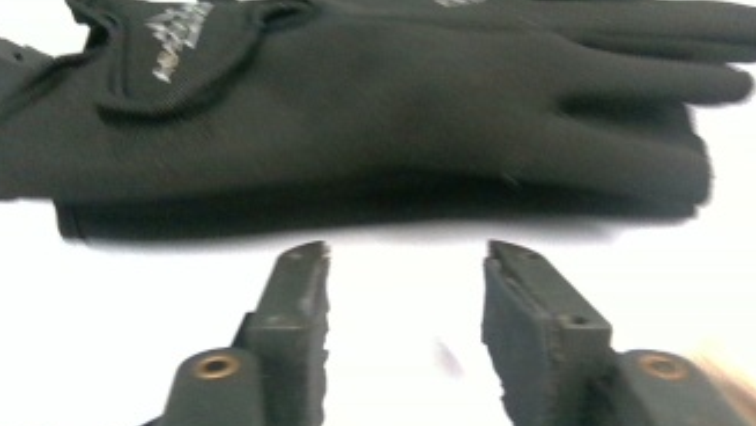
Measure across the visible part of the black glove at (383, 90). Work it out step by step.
Real size ~ 23.2 cm
Opposite edges: (16, 92), (749, 89)
Size in the image = sqrt((749 - 16)**2 + (92 - 89)**2) = 733 px
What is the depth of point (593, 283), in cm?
13.2
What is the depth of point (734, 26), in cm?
16.9
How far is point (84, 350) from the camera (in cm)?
13.0
